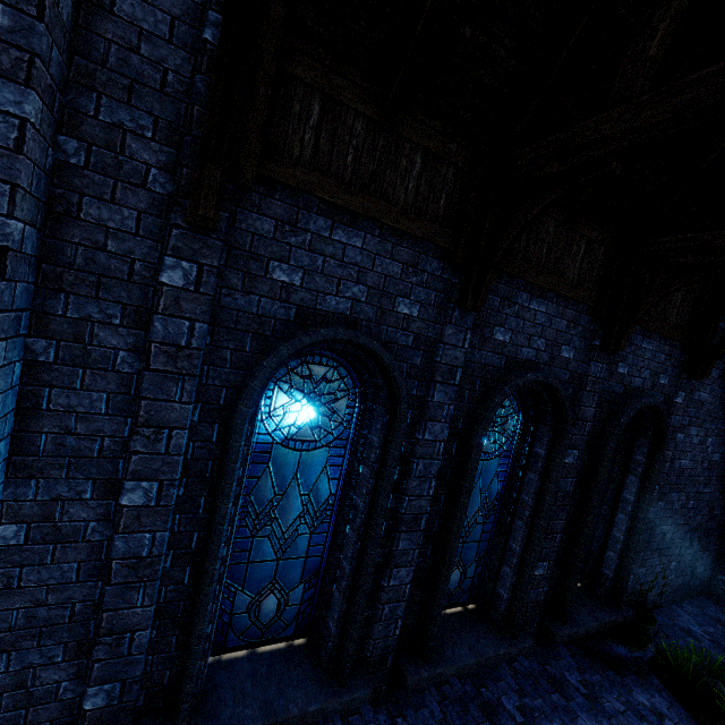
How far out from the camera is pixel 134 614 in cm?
331

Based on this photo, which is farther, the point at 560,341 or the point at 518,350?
the point at 560,341

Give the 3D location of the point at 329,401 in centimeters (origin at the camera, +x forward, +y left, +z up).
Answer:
(434, 40, -47)

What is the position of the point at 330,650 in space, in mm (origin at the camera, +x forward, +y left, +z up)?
(4375, 390, -3479)

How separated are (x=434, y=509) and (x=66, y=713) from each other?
4.13 metres

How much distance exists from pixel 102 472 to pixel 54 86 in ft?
9.44

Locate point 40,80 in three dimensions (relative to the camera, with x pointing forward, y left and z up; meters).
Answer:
(2.23, 1.98, 1.73)

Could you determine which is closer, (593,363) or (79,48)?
(79,48)

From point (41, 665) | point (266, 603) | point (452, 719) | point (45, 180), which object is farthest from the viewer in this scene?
point (452, 719)

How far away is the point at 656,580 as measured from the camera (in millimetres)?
8180

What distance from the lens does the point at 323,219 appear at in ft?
11.7

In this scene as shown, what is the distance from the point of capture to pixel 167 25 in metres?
2.80

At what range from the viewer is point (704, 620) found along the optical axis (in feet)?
27.6

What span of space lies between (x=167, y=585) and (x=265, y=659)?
1.82m

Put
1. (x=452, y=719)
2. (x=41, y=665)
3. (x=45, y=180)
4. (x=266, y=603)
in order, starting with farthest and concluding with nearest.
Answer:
(x=452, y=719)
(x=266, y=603)
(x=41, y=665)
(x=45, y=180)

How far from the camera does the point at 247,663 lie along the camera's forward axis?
424 cm

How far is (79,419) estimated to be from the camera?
2.96m

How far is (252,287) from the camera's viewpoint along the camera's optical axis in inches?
133

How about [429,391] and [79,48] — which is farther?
[429,391]

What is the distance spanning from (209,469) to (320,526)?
1769 millimetres

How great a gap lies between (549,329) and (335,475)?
3.68 m

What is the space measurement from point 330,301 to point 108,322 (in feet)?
6.32

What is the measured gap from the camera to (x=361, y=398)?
453 centimetres
